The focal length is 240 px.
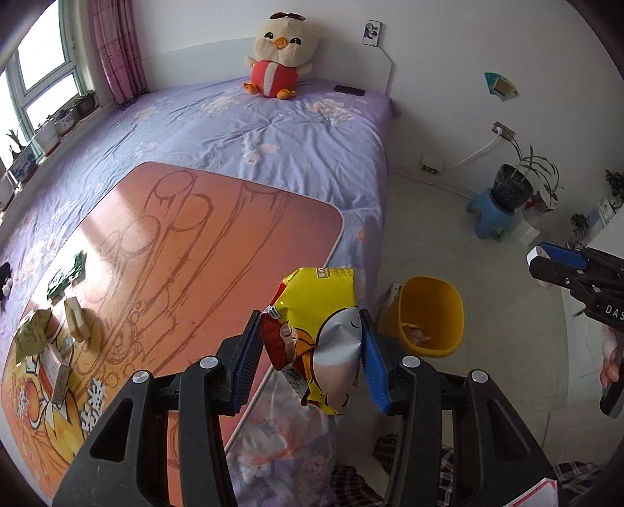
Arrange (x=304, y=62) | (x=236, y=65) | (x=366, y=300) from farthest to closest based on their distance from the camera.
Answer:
(x=236, y=65), (x=304, y=62), (x=366, y=300)

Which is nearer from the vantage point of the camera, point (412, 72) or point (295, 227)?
point (295, 227)

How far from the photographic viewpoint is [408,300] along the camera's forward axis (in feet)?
2.398

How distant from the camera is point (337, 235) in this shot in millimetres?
222

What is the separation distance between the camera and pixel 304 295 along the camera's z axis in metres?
0.106

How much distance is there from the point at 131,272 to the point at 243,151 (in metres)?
0.675

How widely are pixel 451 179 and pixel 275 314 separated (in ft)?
5.445

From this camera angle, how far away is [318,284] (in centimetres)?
10.9

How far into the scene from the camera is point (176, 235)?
8.83 inches

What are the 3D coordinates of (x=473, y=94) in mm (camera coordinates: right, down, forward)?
(880, -873, 845)

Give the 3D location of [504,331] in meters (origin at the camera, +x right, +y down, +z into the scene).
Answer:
(1.007, 0.392, 0.898)

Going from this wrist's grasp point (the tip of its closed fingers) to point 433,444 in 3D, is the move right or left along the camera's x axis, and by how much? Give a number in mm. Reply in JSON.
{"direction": "right", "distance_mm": 31}

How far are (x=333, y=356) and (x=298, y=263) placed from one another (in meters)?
0.118

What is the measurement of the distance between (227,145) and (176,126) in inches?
17.30

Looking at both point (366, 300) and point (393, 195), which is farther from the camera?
point (393, 195)

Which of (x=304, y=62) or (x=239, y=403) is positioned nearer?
(x=239, y=403)

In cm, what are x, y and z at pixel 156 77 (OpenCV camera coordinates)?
(-118.0, -137.1, 115.3)

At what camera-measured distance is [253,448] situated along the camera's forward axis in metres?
0.284

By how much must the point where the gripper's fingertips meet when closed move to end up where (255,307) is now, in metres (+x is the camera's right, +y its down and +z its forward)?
(-0.043, 0.005, 0.050)

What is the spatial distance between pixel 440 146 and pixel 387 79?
1.696ft

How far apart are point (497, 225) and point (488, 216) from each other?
0.088 metres

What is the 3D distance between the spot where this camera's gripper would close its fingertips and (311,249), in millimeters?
93

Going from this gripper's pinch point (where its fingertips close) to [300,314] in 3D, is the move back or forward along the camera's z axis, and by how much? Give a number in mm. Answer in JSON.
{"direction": "back", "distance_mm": 28}

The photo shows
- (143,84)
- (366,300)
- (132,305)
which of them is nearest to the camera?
(132,305)

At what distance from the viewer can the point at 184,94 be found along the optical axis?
3.752 feet

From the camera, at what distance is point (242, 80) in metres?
1.126

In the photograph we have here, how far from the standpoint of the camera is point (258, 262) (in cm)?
20.5
